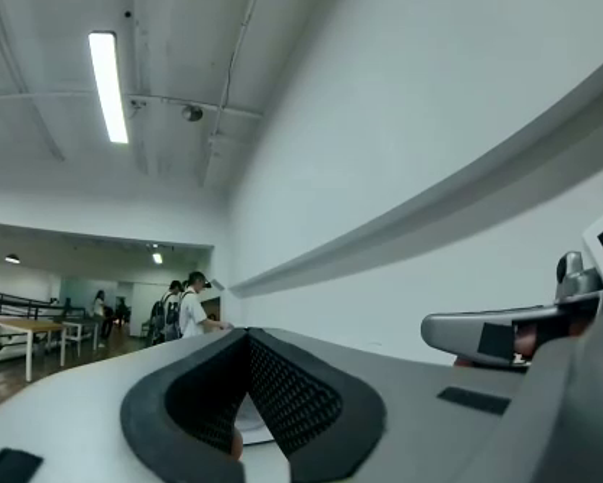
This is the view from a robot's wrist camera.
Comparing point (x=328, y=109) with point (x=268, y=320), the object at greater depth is point (x=268, y=320).
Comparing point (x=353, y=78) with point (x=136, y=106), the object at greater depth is point (x=136, y=106).
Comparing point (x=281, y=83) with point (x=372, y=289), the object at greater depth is point (x=281, y=83).
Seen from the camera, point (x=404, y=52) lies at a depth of 26.3 inches.
